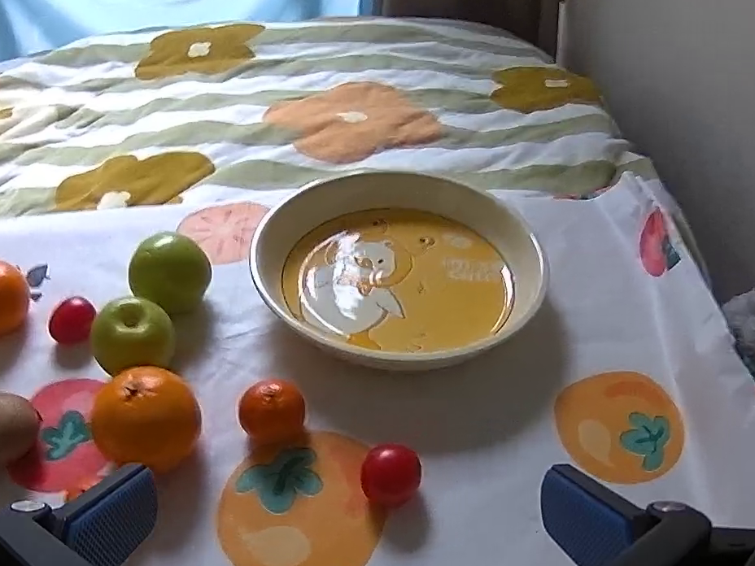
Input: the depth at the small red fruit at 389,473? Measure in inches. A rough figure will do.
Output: 12 inches
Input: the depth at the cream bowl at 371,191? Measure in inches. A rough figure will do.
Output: 19 inches
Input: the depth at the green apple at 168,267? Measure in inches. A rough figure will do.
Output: 15 inches
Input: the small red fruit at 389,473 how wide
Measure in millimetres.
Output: 30 millimetres
